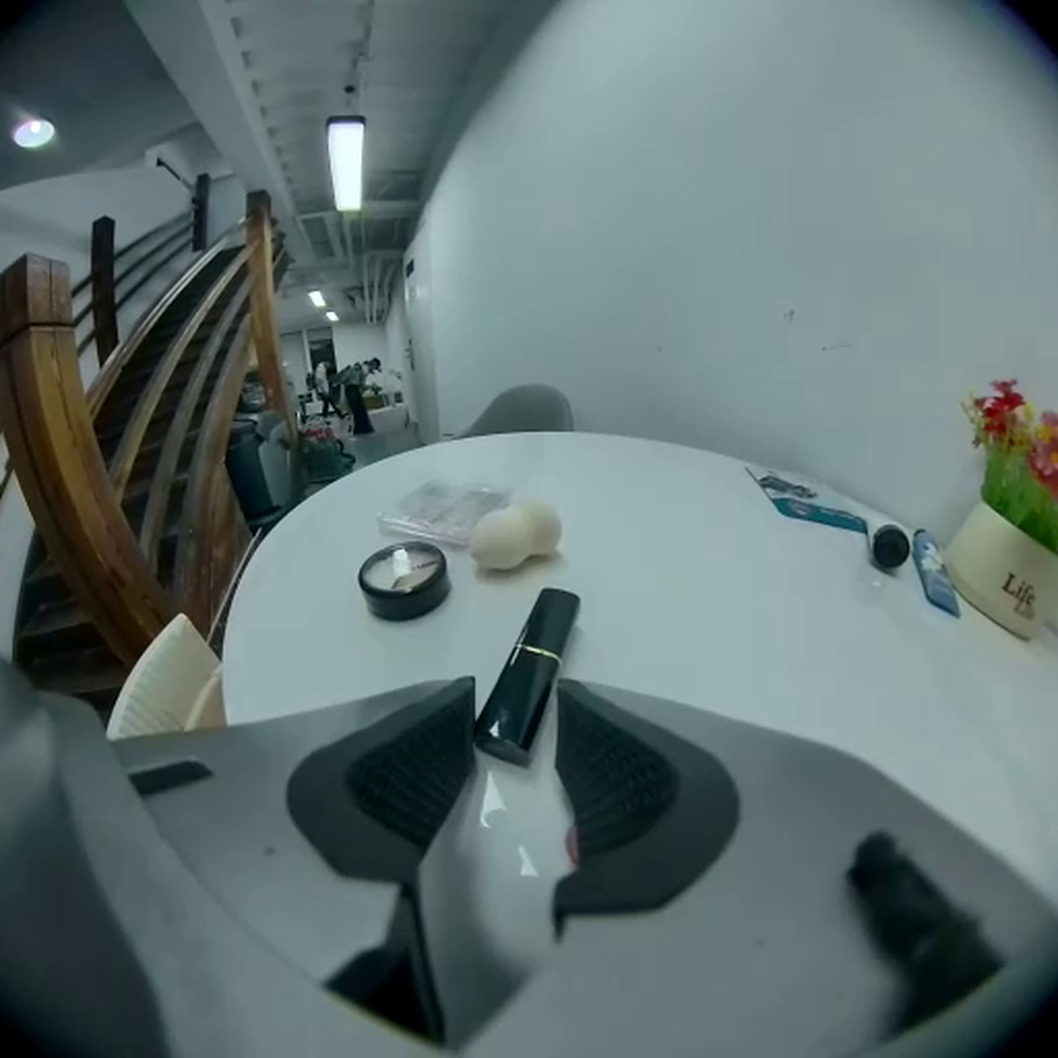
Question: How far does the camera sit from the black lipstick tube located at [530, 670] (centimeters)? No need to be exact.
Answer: about 11cm

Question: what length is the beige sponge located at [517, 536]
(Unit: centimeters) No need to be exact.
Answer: about 6cm

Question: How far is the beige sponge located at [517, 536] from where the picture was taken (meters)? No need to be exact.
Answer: about 0.18m

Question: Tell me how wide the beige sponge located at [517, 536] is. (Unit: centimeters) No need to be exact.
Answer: about 3cm

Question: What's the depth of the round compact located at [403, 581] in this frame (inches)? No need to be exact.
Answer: about 6in

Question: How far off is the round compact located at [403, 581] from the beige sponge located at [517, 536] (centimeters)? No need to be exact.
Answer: about 7cm

